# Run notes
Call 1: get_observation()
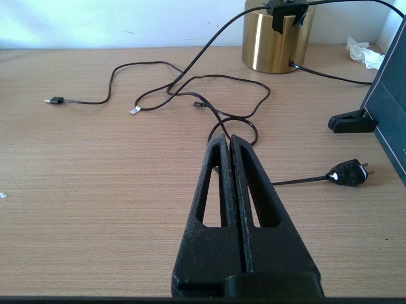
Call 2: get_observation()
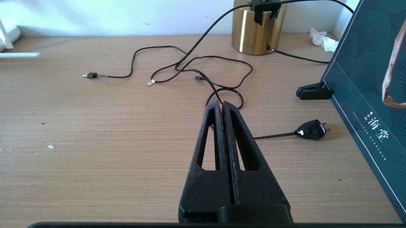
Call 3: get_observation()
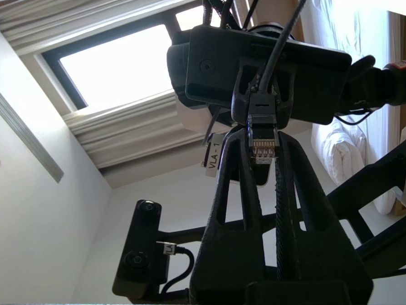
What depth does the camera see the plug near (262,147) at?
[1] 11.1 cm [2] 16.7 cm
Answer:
1
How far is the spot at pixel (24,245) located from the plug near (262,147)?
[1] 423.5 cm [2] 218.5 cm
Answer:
2
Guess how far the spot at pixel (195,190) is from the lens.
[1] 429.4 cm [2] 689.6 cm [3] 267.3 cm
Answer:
3
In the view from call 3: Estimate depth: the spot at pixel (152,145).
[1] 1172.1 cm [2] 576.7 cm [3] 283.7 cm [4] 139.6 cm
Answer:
3
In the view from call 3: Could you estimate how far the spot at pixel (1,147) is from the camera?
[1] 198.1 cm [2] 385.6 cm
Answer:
1
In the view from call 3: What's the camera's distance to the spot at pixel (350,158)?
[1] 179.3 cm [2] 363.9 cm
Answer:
1
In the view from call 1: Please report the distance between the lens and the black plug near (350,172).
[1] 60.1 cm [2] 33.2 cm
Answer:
2
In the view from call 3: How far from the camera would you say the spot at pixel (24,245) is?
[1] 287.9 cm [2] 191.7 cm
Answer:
2
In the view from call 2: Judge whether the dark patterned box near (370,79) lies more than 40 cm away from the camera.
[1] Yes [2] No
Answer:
2
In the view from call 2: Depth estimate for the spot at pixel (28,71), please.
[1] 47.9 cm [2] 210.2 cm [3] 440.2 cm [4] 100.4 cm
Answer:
1
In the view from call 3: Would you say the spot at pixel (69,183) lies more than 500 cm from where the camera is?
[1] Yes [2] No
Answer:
2
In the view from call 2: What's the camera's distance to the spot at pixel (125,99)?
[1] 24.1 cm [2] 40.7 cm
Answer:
2
